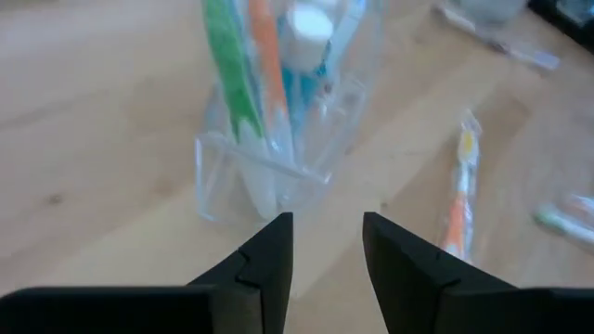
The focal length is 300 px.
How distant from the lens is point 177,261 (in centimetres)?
15.9

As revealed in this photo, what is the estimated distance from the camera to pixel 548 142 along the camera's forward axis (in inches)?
12.47

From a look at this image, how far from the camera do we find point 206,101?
21.8 cm

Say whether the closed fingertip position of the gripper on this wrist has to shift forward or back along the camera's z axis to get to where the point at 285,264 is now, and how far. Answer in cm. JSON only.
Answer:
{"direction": "back", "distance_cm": 2.6}

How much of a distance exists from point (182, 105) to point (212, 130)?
0.096 ft

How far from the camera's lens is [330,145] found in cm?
23.0

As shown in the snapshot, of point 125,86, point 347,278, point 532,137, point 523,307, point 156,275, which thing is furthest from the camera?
point 532,137

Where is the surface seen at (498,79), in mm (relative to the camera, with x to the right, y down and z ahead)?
(238, -108, 355)

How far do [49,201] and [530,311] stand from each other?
0.200m

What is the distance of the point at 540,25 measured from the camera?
480 mm

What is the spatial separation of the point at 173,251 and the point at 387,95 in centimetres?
22.4

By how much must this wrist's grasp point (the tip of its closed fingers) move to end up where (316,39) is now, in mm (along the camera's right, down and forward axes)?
(-3, -77, 23)

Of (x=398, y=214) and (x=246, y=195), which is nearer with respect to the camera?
(x=246, y=195)

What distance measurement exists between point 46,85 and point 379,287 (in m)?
0.228

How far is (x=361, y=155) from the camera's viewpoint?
234 mm

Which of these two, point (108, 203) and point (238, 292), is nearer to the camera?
point (238, 292)

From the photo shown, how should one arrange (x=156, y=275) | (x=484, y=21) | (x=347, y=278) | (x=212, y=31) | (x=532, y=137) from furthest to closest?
(x=484, y=21), (x=532, y=137), (x=347, y=278), (x=156, y=275), (x=212, y=31)

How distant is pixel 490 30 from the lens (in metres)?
0.421

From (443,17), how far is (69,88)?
1.393 feet

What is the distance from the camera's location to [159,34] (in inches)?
9.41

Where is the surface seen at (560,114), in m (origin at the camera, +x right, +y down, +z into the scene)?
(0.310, -0.066, 0.353)

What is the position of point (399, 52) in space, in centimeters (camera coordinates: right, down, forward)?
(10.8, -12.7, 32.4)

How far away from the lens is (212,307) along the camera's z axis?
0.118ft

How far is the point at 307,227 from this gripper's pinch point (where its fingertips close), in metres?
0.083

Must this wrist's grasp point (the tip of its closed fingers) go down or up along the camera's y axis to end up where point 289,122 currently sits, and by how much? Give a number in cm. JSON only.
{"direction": "up", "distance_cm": 4.2}

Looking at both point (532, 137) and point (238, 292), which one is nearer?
point (238, 292)

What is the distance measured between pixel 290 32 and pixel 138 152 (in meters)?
0.120
